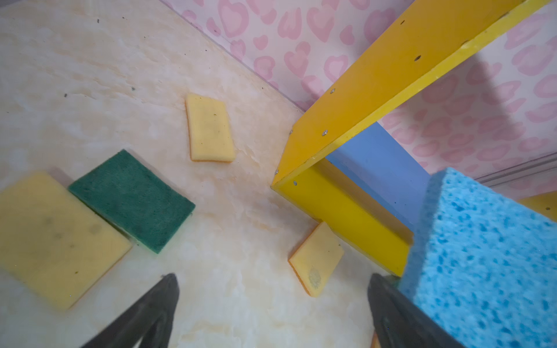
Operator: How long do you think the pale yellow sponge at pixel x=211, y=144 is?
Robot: 117 millimeters
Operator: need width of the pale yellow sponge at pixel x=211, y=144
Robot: 70 millimeters
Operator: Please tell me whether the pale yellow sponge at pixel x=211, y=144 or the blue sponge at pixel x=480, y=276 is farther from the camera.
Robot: the pale yellow sponge
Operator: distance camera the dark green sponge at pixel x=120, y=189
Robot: 230 millimeters
